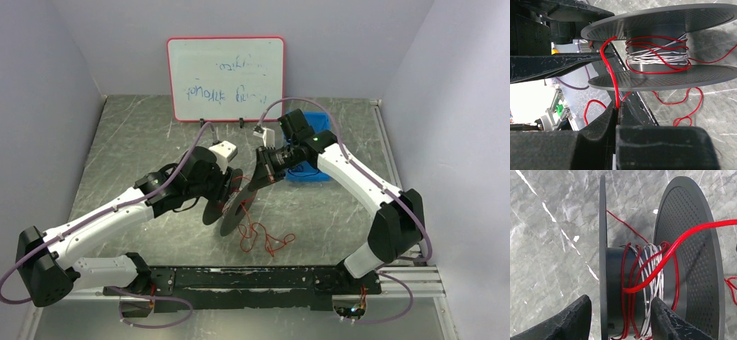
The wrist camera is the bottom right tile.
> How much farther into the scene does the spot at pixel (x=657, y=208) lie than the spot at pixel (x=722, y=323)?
My estimate is 18.5 cm.
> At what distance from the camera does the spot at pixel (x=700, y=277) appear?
Estimated at 16.5 cm.
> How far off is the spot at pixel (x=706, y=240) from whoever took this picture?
About 16.1 cm from the camera.
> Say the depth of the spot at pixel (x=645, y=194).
Somewhere near 33.1 cm.
